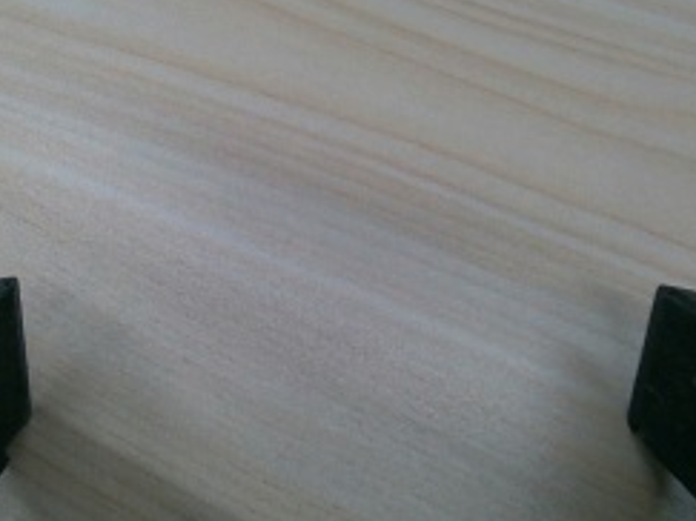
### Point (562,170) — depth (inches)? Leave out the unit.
5.0

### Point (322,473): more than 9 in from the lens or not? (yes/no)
No

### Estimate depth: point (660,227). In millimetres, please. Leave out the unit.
124

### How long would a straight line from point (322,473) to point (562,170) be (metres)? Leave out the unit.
0.074

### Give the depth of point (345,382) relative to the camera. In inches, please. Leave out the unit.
4.0

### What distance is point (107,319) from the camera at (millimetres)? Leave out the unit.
101

